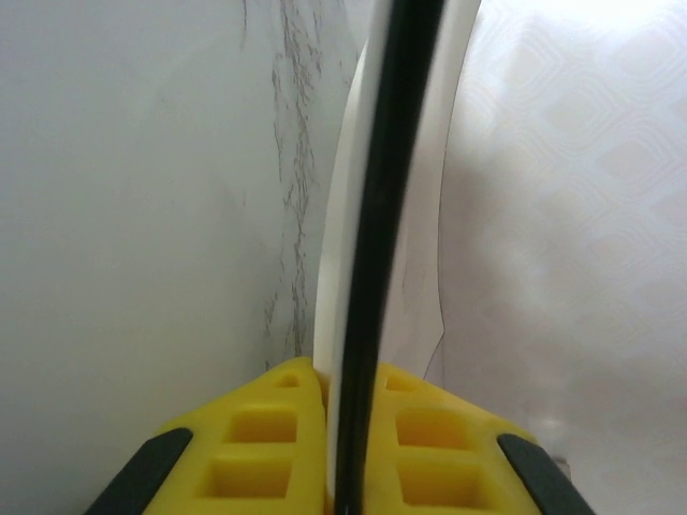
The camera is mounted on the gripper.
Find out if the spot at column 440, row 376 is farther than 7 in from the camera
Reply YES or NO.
YES.
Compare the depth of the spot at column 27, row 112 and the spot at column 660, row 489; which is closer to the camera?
spot at column 27, row 112
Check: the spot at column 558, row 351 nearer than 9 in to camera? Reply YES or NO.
NO.
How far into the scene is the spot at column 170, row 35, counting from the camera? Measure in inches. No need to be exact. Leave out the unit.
3
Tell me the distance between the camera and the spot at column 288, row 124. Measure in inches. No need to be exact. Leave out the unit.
5
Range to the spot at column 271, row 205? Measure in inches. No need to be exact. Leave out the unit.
4
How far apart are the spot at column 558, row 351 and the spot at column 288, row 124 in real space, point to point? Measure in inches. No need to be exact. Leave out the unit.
13
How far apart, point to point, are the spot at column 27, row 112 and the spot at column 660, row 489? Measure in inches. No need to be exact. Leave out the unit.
19
